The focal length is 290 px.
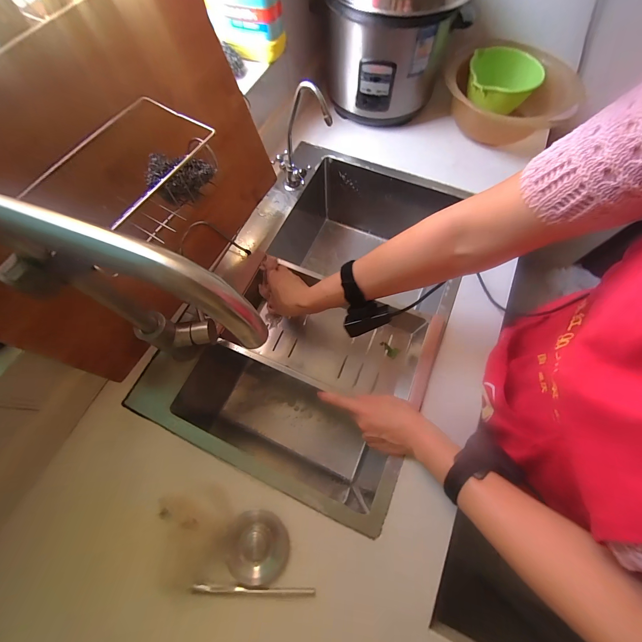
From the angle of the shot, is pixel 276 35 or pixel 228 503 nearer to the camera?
pixel 228 503

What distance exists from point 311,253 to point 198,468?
0.593 meters

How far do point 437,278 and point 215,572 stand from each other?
48.9 cm

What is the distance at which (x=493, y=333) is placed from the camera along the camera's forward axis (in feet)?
1.700

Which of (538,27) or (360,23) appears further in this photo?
(538,27)

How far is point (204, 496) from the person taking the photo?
40.8cm

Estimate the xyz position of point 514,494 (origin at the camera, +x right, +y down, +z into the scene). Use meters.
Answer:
(0.204, 0.182, 0.302)

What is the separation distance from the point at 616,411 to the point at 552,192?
6.62 inches

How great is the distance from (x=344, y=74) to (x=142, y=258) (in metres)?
0.704

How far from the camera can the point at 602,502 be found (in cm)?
22.2

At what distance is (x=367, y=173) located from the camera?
67.5 centimetres

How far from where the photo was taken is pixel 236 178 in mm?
478

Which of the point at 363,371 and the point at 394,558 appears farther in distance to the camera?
the point at 363,371

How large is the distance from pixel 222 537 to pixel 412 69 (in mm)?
888

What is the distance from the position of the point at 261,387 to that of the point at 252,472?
0.836ft

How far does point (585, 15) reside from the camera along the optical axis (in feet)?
2.445

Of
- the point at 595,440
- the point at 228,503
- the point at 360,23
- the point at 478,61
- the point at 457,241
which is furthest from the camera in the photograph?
the point at 478,61

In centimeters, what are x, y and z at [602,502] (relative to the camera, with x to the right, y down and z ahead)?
(21.8, 14.0, 22.2)

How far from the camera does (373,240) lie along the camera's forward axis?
83.0 cm

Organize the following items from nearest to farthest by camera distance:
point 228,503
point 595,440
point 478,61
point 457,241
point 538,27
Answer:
point 595,440
point 457,241
point 228,503
point 478,61
point 538,27

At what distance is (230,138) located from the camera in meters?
0.457

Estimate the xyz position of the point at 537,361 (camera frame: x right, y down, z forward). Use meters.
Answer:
(0.277, 0.052, 0.366)

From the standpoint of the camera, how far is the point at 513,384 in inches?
15.41
